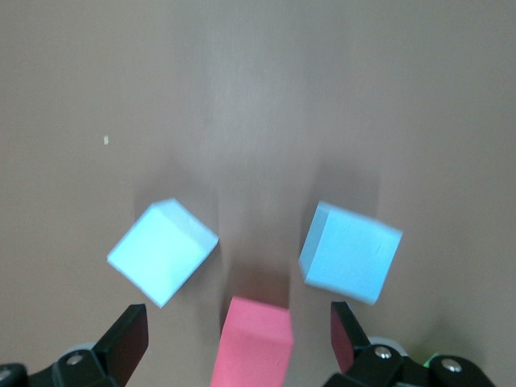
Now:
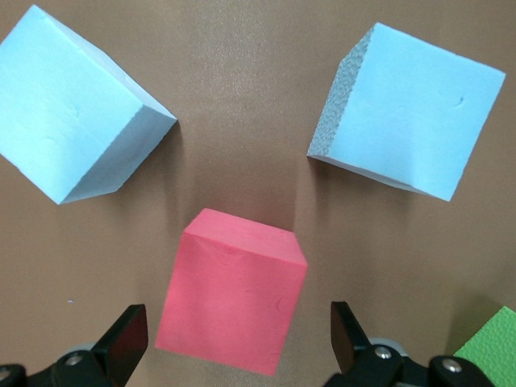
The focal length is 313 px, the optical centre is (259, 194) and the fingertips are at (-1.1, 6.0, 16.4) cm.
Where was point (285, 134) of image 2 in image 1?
[285, 244]
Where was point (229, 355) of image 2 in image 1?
out of view
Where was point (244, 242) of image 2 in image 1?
[258, 327]
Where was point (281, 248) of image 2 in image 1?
[279, 328]
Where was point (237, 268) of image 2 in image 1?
[255, 342]
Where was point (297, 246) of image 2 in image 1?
[289, 322]
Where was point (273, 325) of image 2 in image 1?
[275, 375]
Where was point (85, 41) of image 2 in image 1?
[175, 208]
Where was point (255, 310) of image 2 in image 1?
[265, 367]
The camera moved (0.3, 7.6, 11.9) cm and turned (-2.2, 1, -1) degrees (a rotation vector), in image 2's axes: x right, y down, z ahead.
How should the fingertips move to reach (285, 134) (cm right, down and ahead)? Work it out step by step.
In image 1: (285, 244)
Lens distortion: small
Without the rotation = (285, 244) rotated by (2.2, -1, 1) degrees = (279, 232)
Shift in y = 232 - 134 = 98 px
Pixels from centre = 232 - 194 = 38 px
Depth = (focal length · move down - pixels from centre · move ahead) / shift = (313 · 7.6 - 38 · 11.9) / 98 = (2378.8 - 452.2) / 98 = 1926.6 / 98 = 19.7 cm
Right of the camera = (x - centre x) · depth / focal length = (285 - 259) · 19.7 / 313 = 1.6 cm
Down from the camera = (y - centre y) · depth / focal length = (134 - 194) · 19.7 / 313 = -3.8 cm
Offset = (right, down, depth) - fingertips = (1.6, -3.8, 19.7) - (-1.1, 6.0, 16.4) = (2.7, -9.8, 3.3) cm
Between the fingers? no
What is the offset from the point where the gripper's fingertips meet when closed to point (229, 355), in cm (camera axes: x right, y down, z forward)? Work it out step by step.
In image 1: out of view, so can't triangulate
Depth by eye ≈ 14.6 cm
Right of the camera = (x - centre x) · depth / focal length = (229 - 259) · 14.6 / 313 = -1.4 cm
Down from the camera = (y - centre y) · depth / focal length = (355 - 194) · 14.6 / 313 = 7.5 cm
Offset = (right, down, depth) - fingertips = (-1.4, 7.5, 14.6) - (-1.1, 6.0, 16.4) = (-0.3, 1.5, -1.8) cm
Between the fingers? maybe
